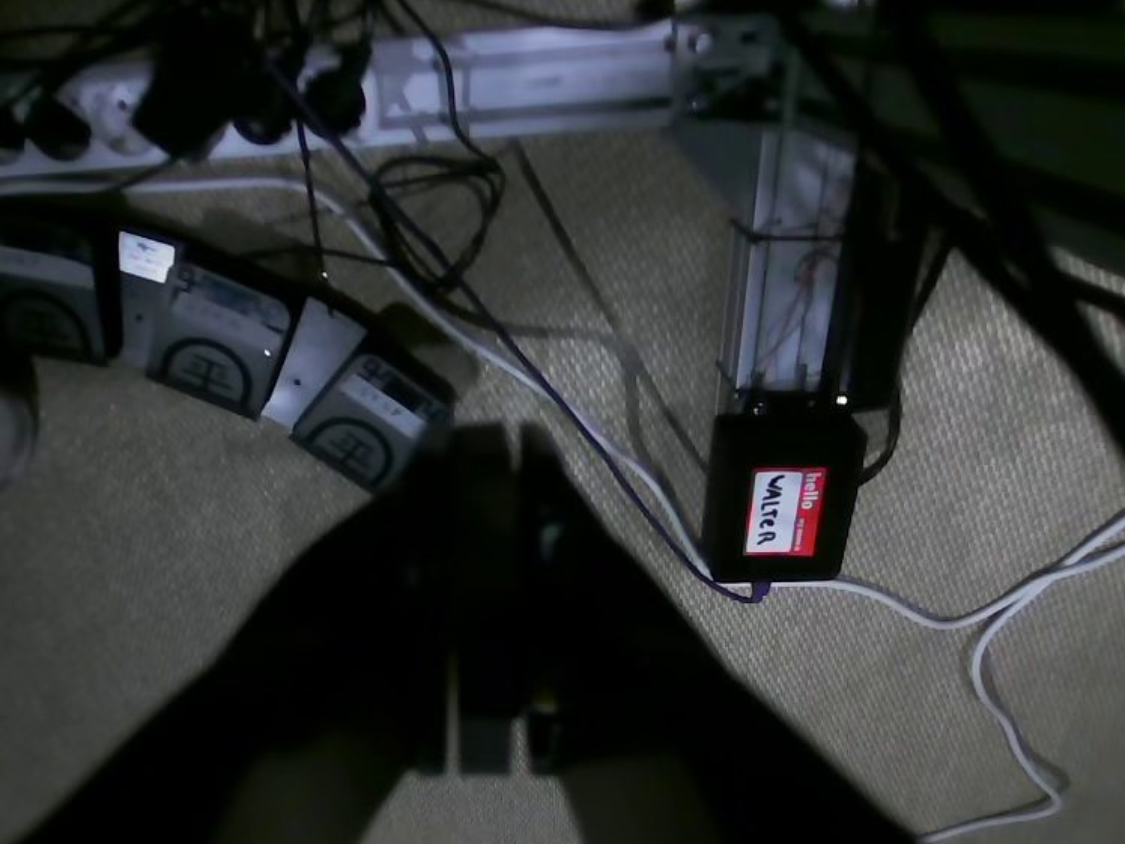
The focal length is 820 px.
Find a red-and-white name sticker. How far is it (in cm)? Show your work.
Position in the image: (785, 513)
Edges: (749, 506), (822, 516)
Size in pixels = sqrt((822 - 749)**2 + (516 - 506)**2) = 74 px
Physical size ~ 5.2 cm
Depth = focal length * physical size / size in pixels = 820 * 5.2 / 74 = 57.6 cm
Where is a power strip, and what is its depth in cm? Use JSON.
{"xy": [97, 121], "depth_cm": 49.5}
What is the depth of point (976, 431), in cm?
67.4
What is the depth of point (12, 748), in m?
0.901
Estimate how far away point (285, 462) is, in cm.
69.5
